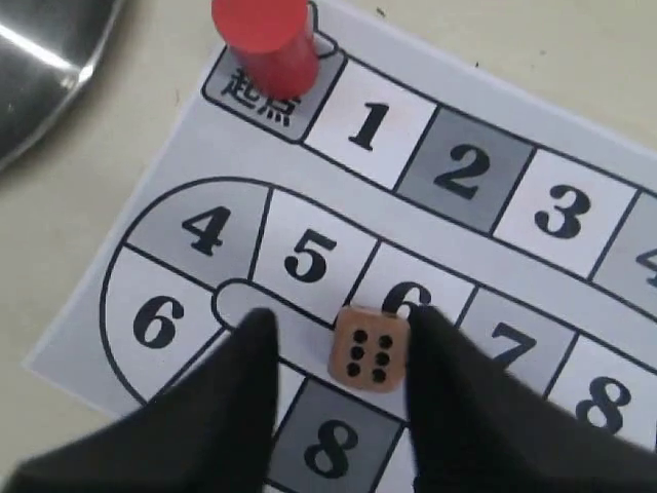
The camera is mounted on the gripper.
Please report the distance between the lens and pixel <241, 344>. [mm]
96 millimeters
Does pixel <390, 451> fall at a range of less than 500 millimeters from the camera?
yes
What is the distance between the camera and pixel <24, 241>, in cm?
23.3 centimeters
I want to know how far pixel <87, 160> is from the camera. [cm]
23.5 centimeters
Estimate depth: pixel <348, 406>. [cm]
22.1 centimeters
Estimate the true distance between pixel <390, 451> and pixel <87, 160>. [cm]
18.8 centimeters
